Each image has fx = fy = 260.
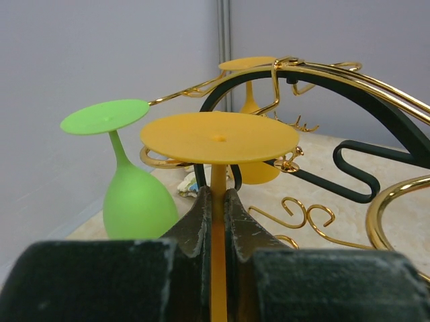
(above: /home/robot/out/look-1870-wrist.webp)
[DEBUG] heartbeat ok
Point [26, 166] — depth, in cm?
40.2
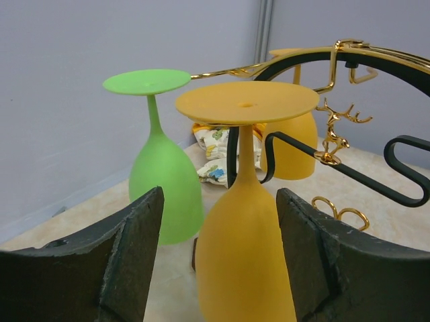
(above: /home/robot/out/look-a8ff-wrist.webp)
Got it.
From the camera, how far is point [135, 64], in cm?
49.4
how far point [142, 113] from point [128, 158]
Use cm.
9.9
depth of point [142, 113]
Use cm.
54.6
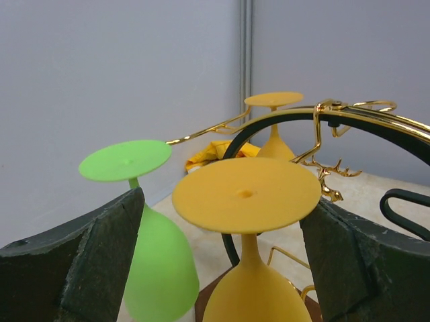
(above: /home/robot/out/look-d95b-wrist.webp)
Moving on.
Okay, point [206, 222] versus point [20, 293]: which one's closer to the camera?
point [20, 293]
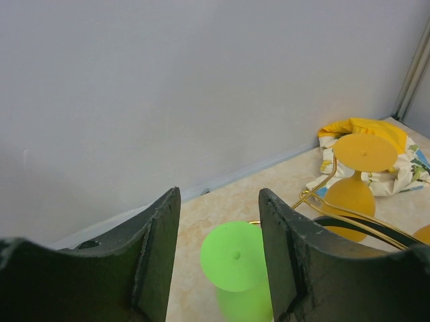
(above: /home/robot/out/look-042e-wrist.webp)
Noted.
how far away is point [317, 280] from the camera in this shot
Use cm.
6.0
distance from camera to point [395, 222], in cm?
54.2
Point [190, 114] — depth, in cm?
55.0
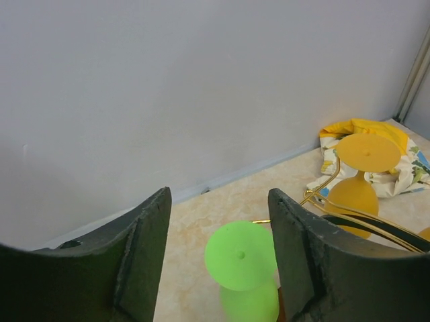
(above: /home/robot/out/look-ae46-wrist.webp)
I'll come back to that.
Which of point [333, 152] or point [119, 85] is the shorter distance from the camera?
point [119, 85]
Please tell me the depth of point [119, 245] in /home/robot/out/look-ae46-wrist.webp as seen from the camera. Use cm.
7.5
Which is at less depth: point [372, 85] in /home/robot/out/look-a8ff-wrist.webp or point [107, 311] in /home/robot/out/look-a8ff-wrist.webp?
point [107, 311] in /home/robot/out/look-a8ff-wrist.webp
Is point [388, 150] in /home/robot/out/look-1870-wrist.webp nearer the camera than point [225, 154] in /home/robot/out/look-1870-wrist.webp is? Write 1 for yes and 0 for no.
0
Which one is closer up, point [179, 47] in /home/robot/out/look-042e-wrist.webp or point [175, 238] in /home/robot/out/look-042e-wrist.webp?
point [175, 238] in /home/robot/out/look-042e-wrist.webp
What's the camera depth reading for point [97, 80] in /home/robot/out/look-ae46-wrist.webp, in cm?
43.7
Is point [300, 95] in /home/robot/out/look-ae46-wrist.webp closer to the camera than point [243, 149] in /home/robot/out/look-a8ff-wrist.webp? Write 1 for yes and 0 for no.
0
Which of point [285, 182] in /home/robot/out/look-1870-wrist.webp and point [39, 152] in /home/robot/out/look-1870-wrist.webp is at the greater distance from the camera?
point [285, 182] in /home/robot/out/look-1870-wrist.webp
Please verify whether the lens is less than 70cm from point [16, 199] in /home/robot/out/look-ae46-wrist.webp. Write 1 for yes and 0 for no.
1
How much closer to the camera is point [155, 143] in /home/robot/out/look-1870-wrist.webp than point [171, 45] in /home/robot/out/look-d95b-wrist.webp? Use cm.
45.8
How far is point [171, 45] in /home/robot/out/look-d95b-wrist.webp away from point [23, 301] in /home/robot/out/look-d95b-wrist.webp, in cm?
58.6
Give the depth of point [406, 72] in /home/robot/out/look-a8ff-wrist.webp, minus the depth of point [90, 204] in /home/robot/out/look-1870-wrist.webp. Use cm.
-35.4
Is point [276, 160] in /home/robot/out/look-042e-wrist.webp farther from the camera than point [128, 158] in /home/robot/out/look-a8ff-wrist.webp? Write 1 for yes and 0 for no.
1
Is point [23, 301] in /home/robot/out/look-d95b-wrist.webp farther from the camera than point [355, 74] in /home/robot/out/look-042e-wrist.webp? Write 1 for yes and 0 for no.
0
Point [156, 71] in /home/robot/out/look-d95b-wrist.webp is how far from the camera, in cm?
55.2
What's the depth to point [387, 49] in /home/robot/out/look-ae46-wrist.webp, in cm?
64.2
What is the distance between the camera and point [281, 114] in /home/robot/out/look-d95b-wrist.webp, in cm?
21.0
